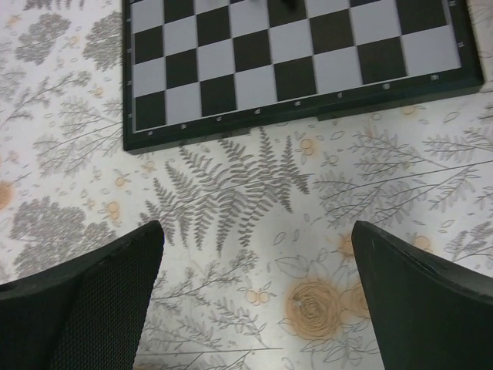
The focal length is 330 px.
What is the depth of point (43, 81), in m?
0.349
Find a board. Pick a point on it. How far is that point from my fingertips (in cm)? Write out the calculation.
Where the fingertips would meet: pixel (258, 229), depth ~ 14.9 cm
Board: pixel (237, 65), depth ~ 27.0 cm
Forward = object depth - fingertip depth = 27.0 - 14.9 = 12.1 cm
Right of the fingertips ~ -1.8 cm
Down from the fingertips ~ -11.9 cm
Straight-line distance = sqrt(forward**2 + right**2 + down**2) = sqrt(12.1**2 + (-1.8)**2 + (-11.9)**2) = 17.1 cm
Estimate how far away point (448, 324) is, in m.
0.075
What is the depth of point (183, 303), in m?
0.270
